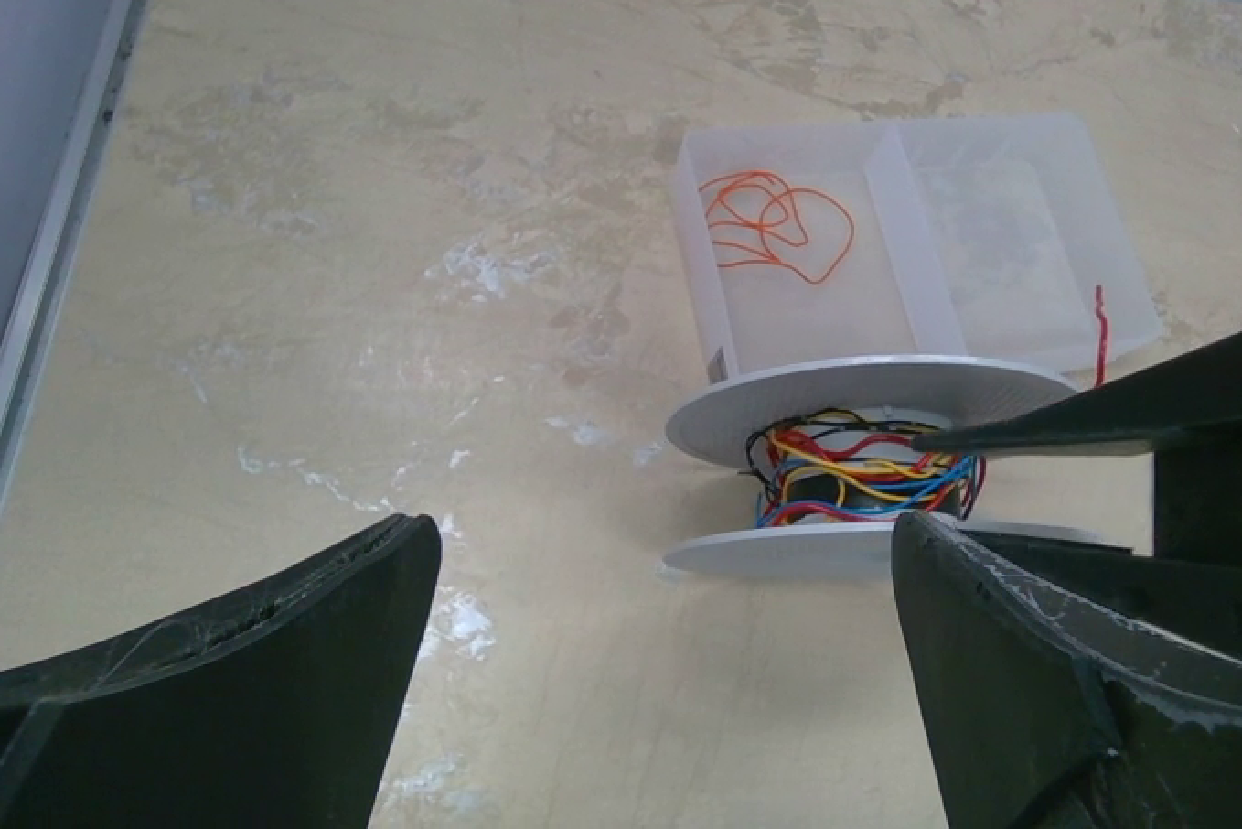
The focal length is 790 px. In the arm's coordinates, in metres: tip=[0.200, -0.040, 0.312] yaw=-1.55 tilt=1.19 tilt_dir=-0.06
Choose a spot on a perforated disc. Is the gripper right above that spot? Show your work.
Perforated disc: pixel (974, 390)
Going straight down, the gripper lands at: (577, 628)
Error right in the image ≈ 0.142 m
Error up in the image ≈ 0.080 m
Image right, in the arm's axes = (cos(yaw), sin(yaw)) = (cos(-1.55), sin(-1.55)) = (0.021, -1.000)
Image up, in the arm's axes = (-sin(yaw), cos(yaw)) = (1.000, 0.021)
Move = error right * image right + error up * image up = 0.142 * (0.021, -1.000) + 0.080 * (1.000, 0.021) = (0.083, -0.140) m
New position = tip + move = (0.200, -0.040) + (0.083, -0.140) = (0.283, -0.180) m
Distance to move = sqrt(0.083^2 + (-0.140)^2) = 0.163 m
Lined up (within 0.02 m)? 0.163 >= 0.02, so no
